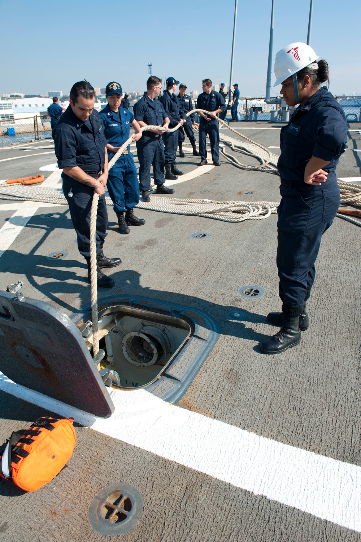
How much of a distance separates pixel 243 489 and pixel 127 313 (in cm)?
177

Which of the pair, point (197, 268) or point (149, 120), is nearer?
point (197, 268)

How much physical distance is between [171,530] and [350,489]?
0.83 meters

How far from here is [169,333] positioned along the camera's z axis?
3.02 metres

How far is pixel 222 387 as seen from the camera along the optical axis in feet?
7.11

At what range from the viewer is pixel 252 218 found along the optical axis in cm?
486

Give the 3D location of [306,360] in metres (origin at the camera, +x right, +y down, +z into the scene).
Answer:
(0.85, 0.61, 2.34)

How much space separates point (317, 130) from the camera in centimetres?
184

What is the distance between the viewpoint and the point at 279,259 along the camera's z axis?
93.7 inches

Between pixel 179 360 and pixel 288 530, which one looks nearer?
pixel 288 530

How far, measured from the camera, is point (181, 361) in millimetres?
2354

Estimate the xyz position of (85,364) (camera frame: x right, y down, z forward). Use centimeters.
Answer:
(-44, 43, 161)

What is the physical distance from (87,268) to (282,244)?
7.49 ft

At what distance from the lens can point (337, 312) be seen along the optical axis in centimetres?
279

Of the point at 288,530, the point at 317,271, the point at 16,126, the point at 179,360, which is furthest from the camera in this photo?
the point at 16,126

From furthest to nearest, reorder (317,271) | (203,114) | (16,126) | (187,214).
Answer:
(16,126) → (203,114) → (187,214) → (317,271)

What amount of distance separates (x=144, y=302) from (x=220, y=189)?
4100 millimetres

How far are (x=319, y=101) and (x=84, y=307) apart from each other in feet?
7.65

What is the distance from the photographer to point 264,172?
295 inches

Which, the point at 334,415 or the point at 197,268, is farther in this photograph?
the point at 197,268

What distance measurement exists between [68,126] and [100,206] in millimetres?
802

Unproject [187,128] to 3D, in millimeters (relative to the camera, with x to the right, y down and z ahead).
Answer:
(195, -3762, 9117)

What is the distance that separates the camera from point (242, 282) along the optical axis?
332 cm
